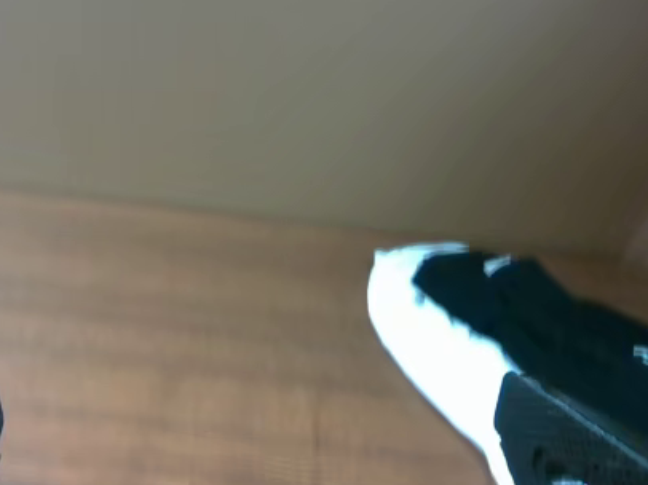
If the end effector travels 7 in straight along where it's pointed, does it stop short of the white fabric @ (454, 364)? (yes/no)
Yes.
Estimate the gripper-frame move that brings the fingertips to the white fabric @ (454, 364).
It's 153 mm right, 215 mm down and 251 mm forward in the gripper's frame.
